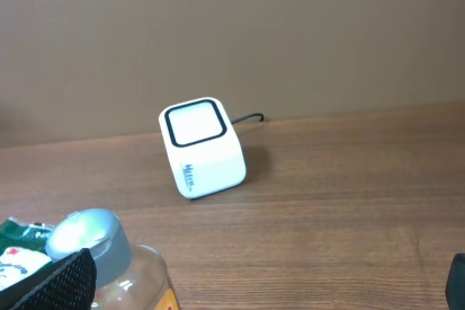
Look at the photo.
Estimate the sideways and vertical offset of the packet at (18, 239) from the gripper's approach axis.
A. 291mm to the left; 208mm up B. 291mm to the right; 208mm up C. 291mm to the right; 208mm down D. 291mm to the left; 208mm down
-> D
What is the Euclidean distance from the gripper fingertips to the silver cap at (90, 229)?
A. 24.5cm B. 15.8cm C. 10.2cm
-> C
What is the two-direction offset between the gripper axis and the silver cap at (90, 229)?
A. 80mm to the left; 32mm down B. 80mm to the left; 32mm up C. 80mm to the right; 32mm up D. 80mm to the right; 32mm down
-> A
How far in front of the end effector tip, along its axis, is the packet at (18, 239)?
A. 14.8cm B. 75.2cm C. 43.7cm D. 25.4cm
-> D
